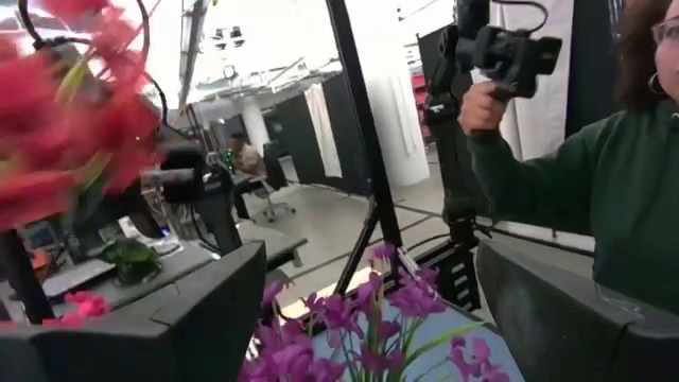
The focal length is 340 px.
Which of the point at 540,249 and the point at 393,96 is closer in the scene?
the point at 540,249

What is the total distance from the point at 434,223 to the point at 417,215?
297mm

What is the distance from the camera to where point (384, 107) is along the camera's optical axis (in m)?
4.42

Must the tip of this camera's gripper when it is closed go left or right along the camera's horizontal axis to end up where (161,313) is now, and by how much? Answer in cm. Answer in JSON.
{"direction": "left", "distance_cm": 4.3}

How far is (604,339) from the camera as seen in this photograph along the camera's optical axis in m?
0.06

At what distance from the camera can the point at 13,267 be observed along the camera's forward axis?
32.58 inches

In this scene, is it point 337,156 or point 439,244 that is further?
point 337,156

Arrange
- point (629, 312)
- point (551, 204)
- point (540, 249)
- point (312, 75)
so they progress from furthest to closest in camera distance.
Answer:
point (312, 75)
point (540, 249)
point (551, 204)
point (629, 312)

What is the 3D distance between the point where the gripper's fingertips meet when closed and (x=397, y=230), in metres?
0.77

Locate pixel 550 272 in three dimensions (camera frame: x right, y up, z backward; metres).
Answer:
(0.049, -0.018, -0.081)

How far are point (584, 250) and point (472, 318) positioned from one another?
2.08 m

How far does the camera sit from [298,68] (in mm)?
4646

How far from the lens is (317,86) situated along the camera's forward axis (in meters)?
4.67

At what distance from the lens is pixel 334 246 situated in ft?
11.22

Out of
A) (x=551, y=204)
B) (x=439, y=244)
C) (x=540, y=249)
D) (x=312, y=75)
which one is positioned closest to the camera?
(x=551, y=204)

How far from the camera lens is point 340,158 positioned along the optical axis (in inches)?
192.50

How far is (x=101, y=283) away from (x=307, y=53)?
415.0 centimetres

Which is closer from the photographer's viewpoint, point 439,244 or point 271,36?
point 439,244

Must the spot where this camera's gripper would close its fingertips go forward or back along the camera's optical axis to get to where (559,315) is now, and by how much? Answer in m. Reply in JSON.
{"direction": "back", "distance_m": 0.038}

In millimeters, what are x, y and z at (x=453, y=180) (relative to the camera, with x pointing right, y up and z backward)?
(277, 34, -858)

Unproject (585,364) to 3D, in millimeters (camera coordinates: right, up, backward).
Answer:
(47, -33, -66)

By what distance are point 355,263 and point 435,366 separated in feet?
0.94

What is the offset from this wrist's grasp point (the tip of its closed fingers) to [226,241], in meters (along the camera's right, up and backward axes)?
(-0.237, -0.073, -0.562)

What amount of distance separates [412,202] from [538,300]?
402.9cm

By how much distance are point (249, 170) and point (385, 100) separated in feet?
6.52

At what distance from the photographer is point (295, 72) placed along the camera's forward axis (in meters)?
4.67

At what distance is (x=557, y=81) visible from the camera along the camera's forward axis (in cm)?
202.3
